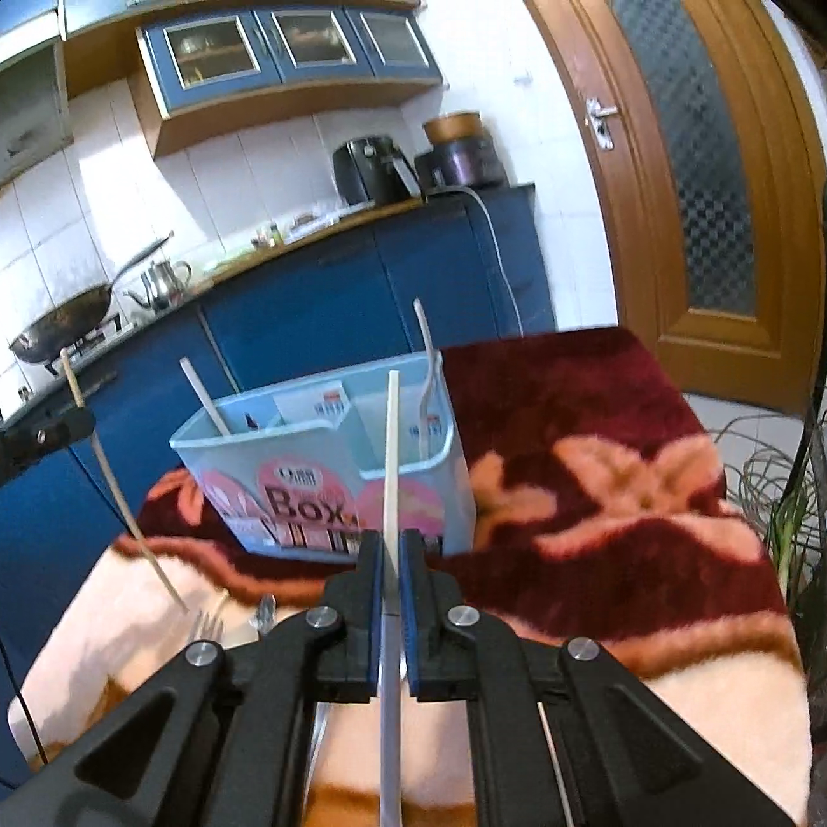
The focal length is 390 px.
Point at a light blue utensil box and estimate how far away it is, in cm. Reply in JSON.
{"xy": [294, 481], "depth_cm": 22.0}
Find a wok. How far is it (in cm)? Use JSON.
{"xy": [79, 314], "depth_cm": 65.6}
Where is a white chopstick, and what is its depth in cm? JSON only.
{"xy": [202, 397], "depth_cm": 28.0}
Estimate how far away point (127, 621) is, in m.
0.26
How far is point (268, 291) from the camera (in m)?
0.77
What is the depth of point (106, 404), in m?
0.63
